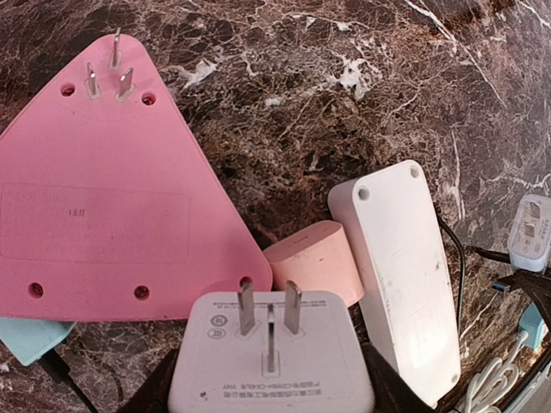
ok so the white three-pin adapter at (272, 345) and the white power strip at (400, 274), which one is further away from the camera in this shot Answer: the white power strip
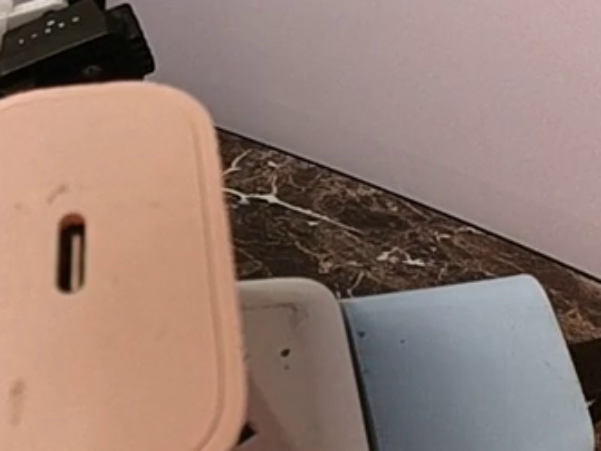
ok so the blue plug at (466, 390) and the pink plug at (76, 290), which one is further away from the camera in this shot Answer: the blue plug
